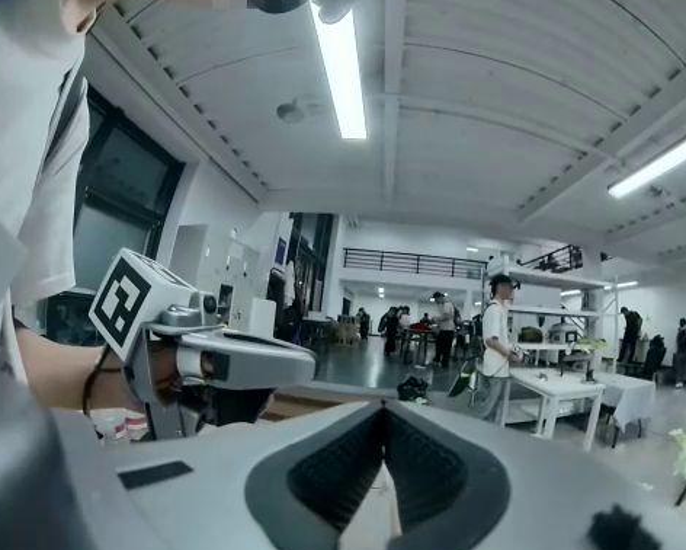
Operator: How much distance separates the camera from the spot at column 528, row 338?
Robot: 2.05 m
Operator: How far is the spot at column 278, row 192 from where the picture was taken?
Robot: 3.35 m
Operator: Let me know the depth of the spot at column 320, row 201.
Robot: 3.19 m
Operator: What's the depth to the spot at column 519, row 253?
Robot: 4.03 m
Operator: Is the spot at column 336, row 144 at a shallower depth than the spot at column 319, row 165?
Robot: Yes
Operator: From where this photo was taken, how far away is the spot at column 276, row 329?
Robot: 3.47 m
